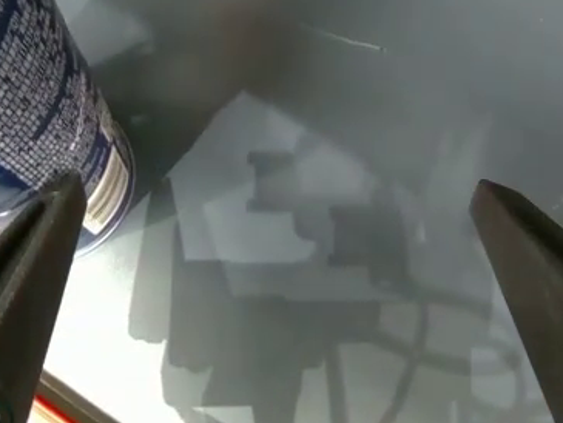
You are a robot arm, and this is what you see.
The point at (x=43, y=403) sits 7.1 inches from the camera.
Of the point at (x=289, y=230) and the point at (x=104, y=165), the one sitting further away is the point at (x=289, y=230).
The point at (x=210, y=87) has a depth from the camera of 8.9 inches.
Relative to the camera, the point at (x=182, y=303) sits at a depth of 7.8 inches.
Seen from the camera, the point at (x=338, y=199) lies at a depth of 8.8 inches.
